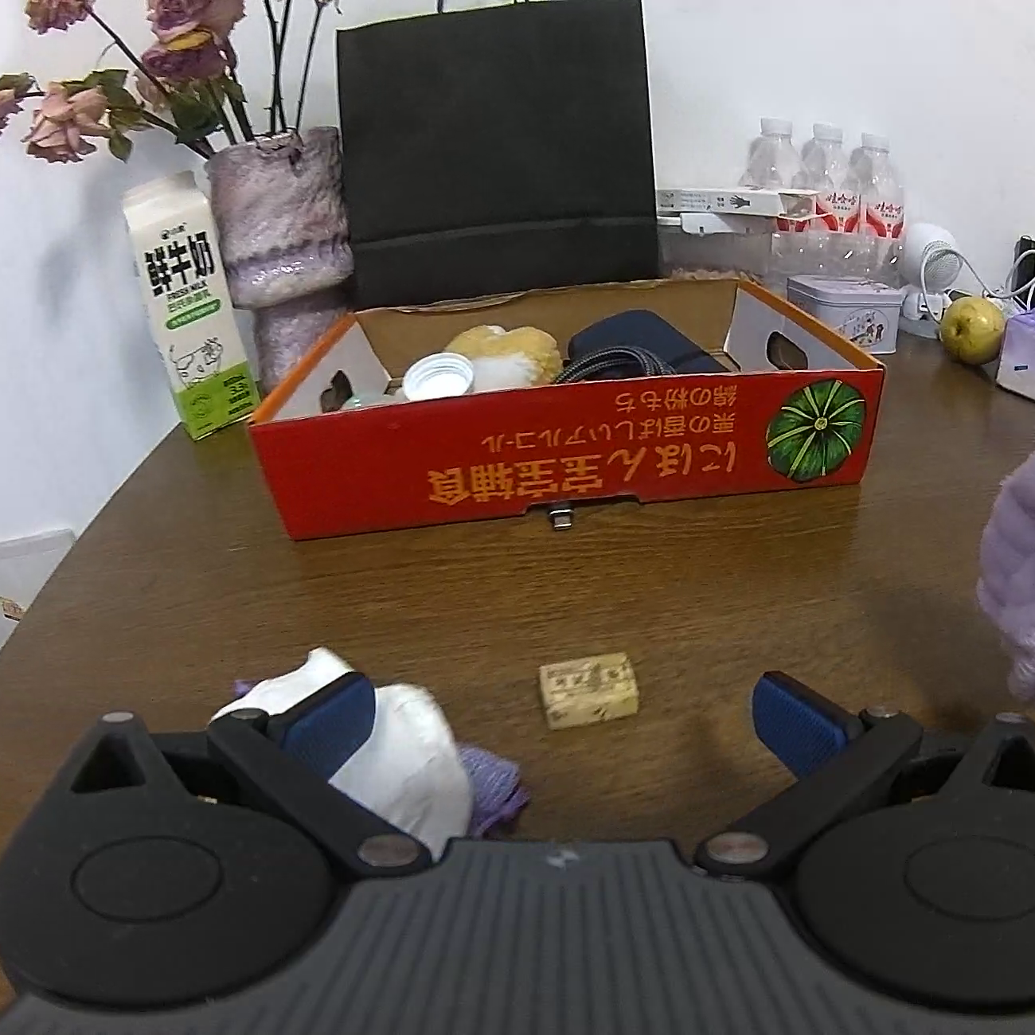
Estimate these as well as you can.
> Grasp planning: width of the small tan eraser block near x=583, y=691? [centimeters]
2.3 cm
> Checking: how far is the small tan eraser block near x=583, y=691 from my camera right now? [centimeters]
19.5 cm
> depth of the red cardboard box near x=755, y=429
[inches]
11.2 in
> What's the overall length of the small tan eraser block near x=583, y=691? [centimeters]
3.2 cm
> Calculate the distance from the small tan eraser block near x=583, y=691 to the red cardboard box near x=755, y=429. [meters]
0.163 m
